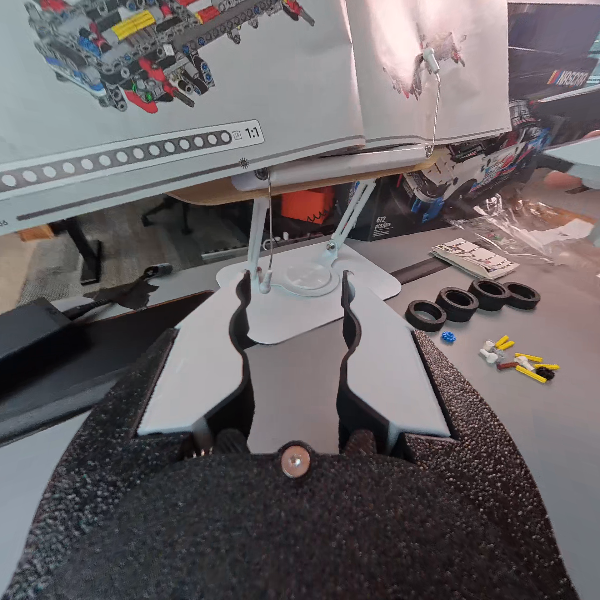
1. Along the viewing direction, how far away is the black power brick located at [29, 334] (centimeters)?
Maybe 23.2 centimeters.
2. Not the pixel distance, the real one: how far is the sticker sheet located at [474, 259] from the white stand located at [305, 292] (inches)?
~11.1 inches
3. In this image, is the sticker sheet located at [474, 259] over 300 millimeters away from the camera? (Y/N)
Y
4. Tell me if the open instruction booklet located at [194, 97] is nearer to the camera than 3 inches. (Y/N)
N
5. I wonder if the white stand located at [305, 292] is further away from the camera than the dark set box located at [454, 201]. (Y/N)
N
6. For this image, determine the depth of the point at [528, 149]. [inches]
The depth is 18.3 inches.
